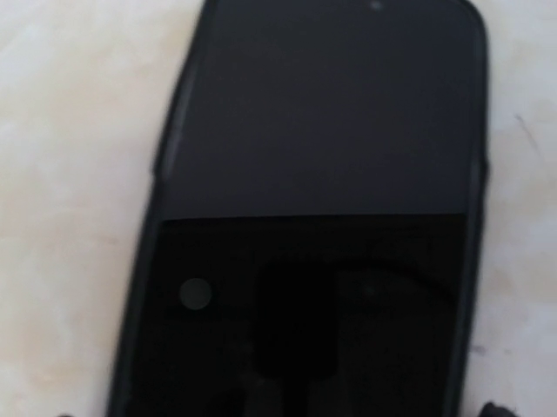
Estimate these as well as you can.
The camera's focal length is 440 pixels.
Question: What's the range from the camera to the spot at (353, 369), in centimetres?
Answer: approximately 9.6 centimetres

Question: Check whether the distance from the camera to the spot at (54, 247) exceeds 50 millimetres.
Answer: yes

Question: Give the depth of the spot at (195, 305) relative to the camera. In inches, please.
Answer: approximately 4.0 inches

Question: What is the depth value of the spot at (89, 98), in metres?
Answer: approximately 0.117 metres

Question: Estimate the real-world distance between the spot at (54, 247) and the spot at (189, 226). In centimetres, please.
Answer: approximately 3.7 centimetres

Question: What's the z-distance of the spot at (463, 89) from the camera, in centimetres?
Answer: approximately 11.2 centimetres

